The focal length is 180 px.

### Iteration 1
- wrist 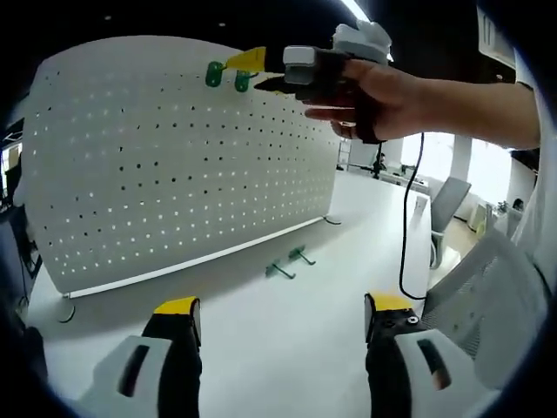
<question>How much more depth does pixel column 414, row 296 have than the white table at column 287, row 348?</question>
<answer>7.5 cm</answer>

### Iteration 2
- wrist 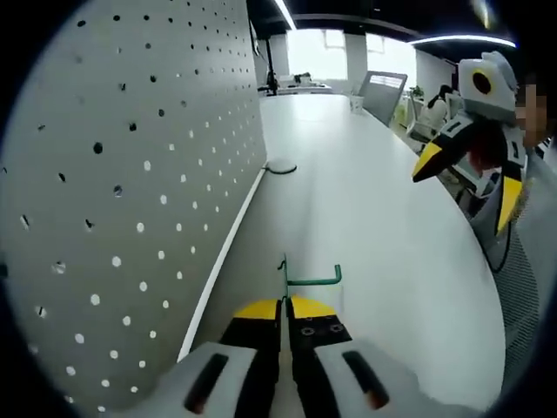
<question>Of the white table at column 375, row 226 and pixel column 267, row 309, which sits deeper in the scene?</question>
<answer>the white table at column 375, row 226</answer>
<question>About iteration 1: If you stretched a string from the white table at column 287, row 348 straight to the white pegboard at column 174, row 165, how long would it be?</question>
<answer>28.0 cm</answer>
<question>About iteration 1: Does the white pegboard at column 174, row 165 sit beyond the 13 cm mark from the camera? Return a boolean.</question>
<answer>true</answer>
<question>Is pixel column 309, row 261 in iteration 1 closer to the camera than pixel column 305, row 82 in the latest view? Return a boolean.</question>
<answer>true</answer>
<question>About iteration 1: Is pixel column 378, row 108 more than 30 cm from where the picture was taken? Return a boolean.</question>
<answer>false</answer>
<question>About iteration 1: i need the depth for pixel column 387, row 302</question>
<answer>8.5 cm</answer>
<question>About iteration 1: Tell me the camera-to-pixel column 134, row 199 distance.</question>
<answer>19.4 cm</answer>
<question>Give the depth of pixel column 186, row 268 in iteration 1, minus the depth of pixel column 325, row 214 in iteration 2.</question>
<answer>5.5 cm</answer>
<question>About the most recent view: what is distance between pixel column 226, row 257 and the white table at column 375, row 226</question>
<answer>17.7 cm</answer>
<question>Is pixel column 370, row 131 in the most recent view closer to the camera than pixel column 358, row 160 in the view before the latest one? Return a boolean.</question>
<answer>true</answer>
